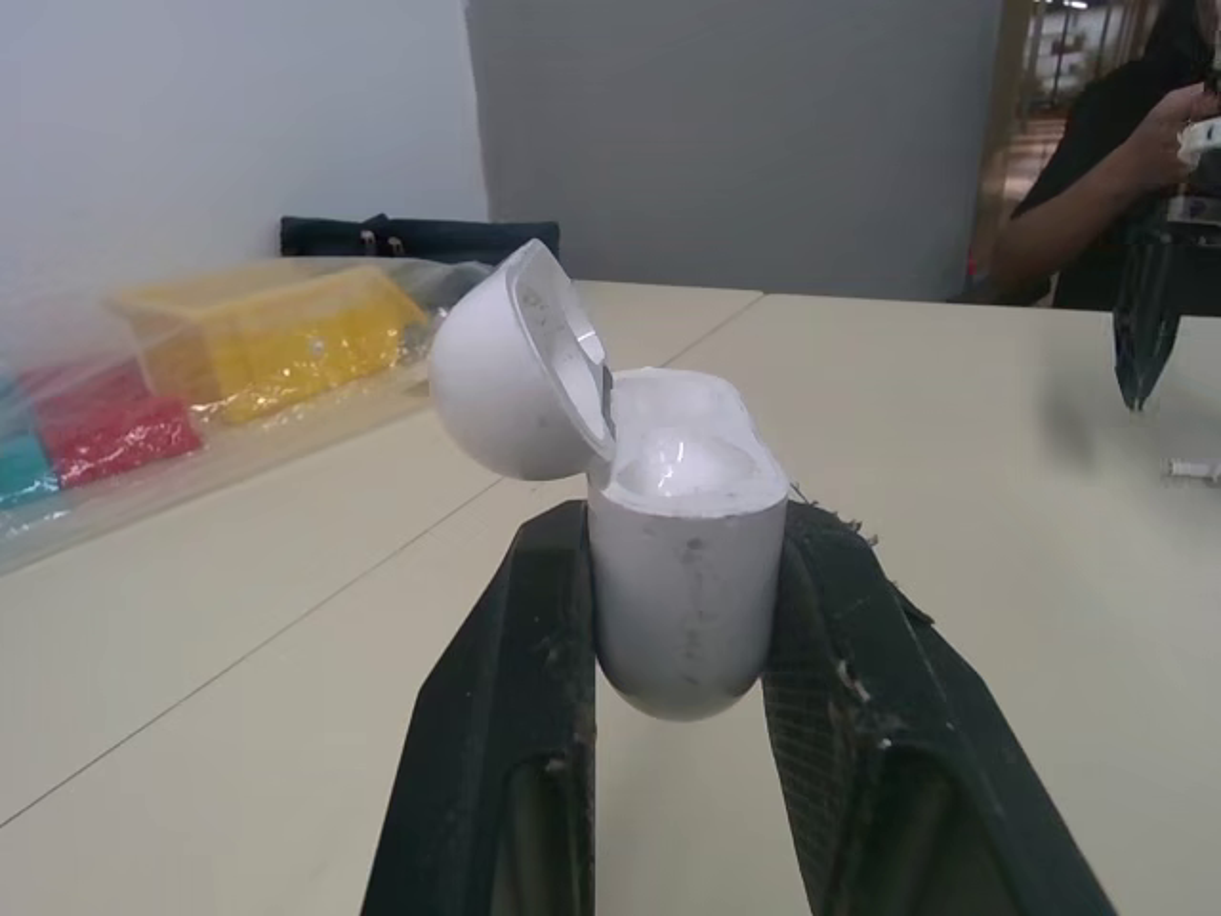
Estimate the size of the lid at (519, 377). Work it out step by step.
True size ≈ 2.1 cm
Edge pixels: (477, 289), (567, 477)
Size in the image = √((567 − 477)² + (477 − 289)²) = 208 px
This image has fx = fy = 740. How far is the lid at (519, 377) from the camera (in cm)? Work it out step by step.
Distance from the camera = focal length × true size ÷ size in the image = 740 × 2.1 ÷ 208 = 7.5 cm
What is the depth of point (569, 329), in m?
0.085
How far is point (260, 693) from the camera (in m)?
0.244
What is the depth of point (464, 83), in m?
0.868
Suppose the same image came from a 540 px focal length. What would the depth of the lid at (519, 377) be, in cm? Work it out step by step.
Distance from the camera = focal length × true size ÷ size in the image = 540 × 2.1 ÷ 208 = 5.5 cm
